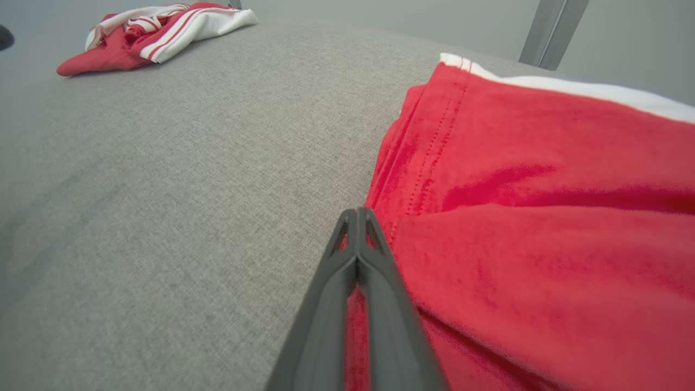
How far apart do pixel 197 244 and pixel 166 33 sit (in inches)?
11.97

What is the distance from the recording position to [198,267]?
0.13 meters

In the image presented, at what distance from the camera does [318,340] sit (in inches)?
2.25

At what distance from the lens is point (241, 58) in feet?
0.95

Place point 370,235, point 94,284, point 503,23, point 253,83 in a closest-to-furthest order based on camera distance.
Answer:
1. point 370,235
2. point 94,284
3. point 253,83
4. point 503,23

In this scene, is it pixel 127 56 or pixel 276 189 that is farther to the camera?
pixel 127 56

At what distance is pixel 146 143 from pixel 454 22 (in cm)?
61.6

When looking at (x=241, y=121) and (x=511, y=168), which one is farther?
(x=241, y=121)

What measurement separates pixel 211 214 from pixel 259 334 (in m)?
0.07

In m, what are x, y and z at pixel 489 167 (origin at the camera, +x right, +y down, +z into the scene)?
(0.059, -0.012, 0.112)

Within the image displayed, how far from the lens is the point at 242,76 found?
258 mm

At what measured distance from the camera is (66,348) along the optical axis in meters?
0.12

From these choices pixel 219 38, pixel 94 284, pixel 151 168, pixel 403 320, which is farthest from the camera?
pixel 219 38

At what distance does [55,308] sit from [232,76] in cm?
22.0

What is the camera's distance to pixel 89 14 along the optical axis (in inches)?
27.45

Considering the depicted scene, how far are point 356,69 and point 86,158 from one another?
237 millimetres

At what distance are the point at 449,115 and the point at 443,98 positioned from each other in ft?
0.04

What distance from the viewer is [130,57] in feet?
0.95

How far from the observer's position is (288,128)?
19.4 cm

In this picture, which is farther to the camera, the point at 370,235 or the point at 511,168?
the point at 511,168

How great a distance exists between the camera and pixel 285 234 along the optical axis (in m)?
0.14

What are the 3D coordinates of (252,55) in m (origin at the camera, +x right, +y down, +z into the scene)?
(-0.106, -0.155, 0.293)

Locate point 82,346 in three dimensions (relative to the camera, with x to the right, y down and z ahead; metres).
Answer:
(-0.124, 0.070, 0.118)
